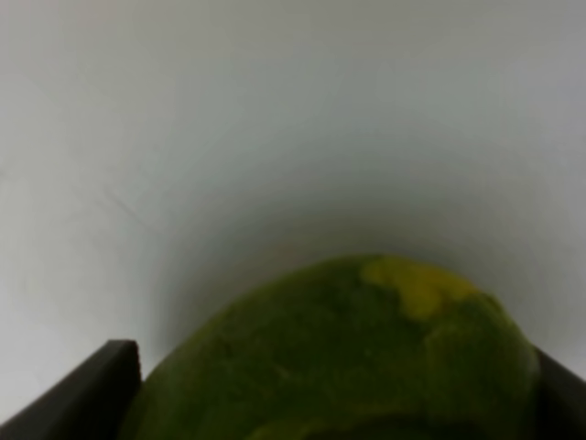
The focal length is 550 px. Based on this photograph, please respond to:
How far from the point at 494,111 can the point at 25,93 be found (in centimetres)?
10.0

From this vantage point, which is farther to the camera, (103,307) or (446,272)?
(103,307)

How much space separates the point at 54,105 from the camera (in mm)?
120

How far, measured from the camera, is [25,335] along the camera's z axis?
0.133m

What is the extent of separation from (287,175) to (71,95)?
1.93 inches

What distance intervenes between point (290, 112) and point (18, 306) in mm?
78

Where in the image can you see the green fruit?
(339, 358)

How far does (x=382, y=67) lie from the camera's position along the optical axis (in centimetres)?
11.6

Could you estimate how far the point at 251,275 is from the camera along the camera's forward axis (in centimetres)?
12.7

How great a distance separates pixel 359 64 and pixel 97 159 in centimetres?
6.0

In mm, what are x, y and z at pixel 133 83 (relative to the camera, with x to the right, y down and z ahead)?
(-34, -30, 118)

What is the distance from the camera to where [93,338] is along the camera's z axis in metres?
0.132

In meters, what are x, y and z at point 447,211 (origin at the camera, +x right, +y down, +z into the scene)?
(0.034, -0.003, 0.122)

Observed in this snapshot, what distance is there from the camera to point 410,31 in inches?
4.48

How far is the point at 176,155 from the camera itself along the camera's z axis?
0.398ft

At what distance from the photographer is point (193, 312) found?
13.0cm
